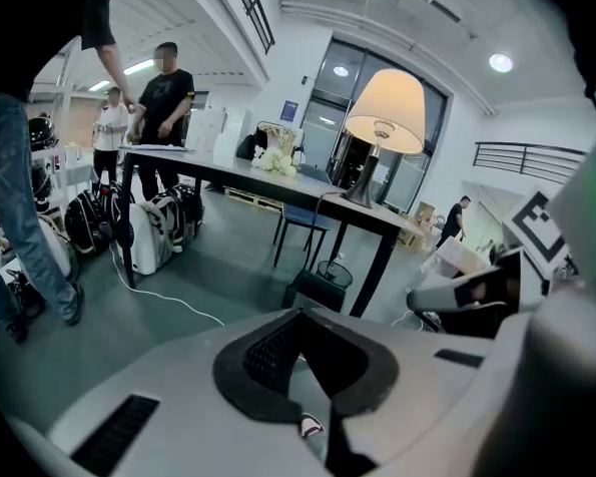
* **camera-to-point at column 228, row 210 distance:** 6.1 feet
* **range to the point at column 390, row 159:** 10.4 feet
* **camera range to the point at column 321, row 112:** 9.3 feet
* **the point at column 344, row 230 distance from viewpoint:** 3.2 feet
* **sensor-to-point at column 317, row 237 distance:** 6.5 feet
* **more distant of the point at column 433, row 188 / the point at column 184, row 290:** the point at column 433, row 188
